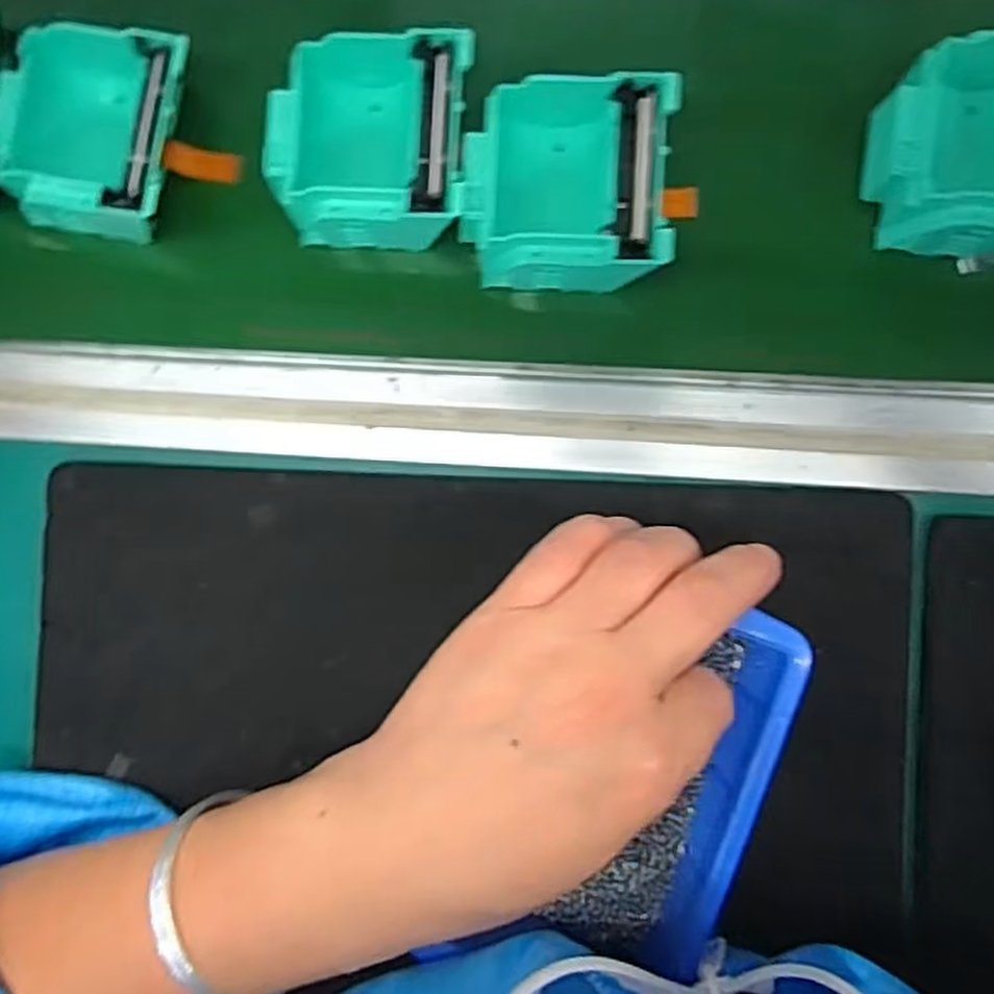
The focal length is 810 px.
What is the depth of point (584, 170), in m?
0.30
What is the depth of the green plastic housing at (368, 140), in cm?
33.2
